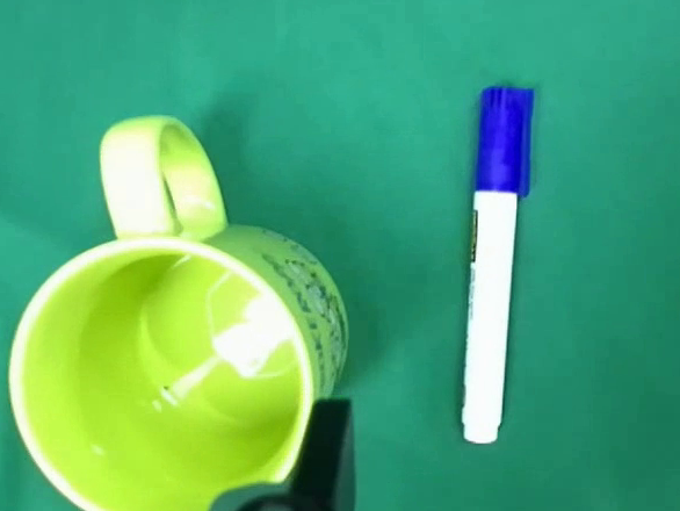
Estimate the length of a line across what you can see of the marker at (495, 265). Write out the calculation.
True size ≈ 13.1 cm
Endpoints: (481, 443), (509, 89)
Size in pixels = √((509 − 481)² + (443 − 89)²) = 355 px
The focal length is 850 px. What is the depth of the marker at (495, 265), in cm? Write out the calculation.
Depth = focal length × true size ÷ size in pixels = 850 × 13.1 ÷ 355 = 31.4 cm
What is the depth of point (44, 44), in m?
0.313
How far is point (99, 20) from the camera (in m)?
0.311
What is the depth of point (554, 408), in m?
0.332
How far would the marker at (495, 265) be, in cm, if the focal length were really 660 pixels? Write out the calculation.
Depth = focal length × true size ÷ size in pixels = 660 × 13.1 ÷ 355 = 24.4 cm
